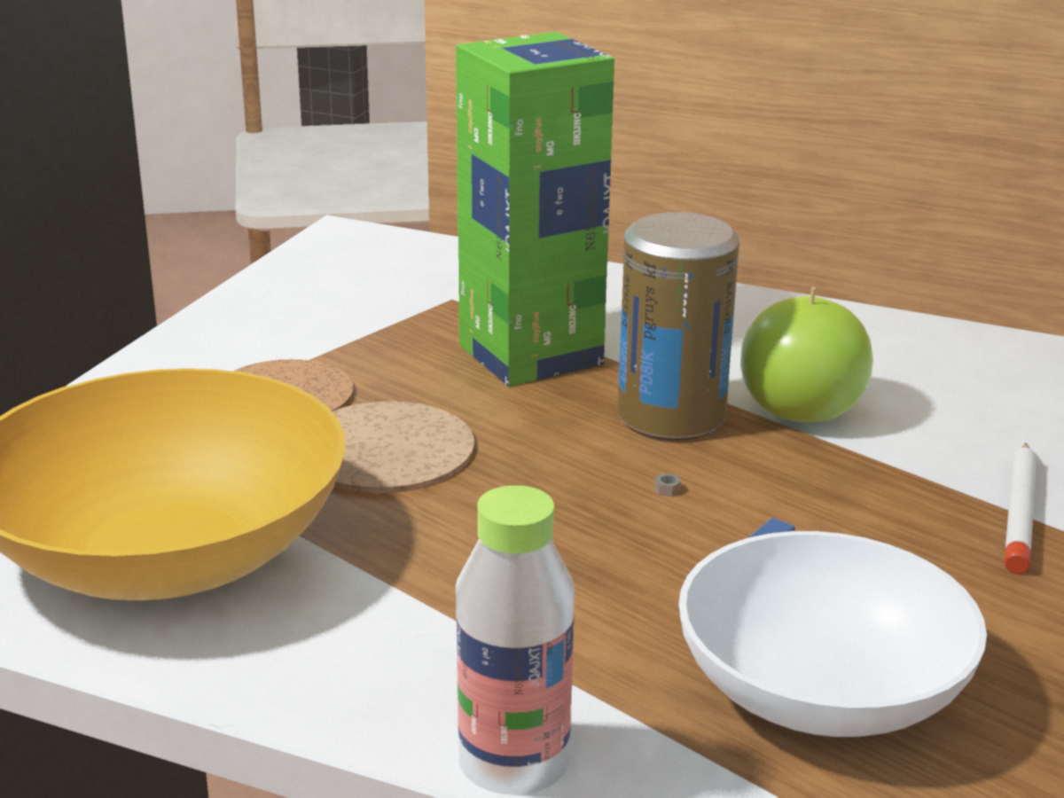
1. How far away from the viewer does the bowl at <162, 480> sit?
86.0 centimeters
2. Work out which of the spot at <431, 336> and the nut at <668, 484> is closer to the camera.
the nut at <668, 484>
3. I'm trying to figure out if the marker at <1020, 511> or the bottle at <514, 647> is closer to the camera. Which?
the bottle
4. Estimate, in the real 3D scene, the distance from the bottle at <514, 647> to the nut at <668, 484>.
26.8 centimeters
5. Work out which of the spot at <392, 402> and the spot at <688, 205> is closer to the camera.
the spot at <392, 402>
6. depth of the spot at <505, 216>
93.5 centimeters
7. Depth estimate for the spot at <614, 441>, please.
92.4 centimeters
